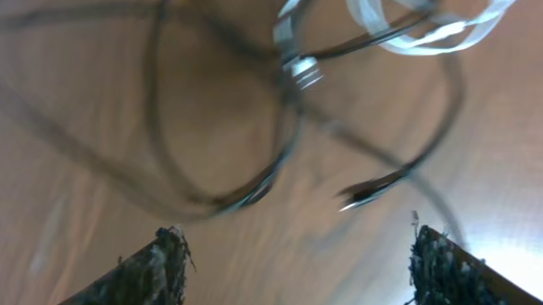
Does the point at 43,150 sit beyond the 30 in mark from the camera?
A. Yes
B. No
B.

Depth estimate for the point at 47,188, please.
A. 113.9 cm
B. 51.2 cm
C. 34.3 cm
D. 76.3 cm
C.

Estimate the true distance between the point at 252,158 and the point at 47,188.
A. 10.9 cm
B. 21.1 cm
B.

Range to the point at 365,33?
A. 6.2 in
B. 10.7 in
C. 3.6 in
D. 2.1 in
B.

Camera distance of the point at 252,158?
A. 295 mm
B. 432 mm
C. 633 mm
A.

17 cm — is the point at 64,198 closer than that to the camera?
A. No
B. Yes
A.

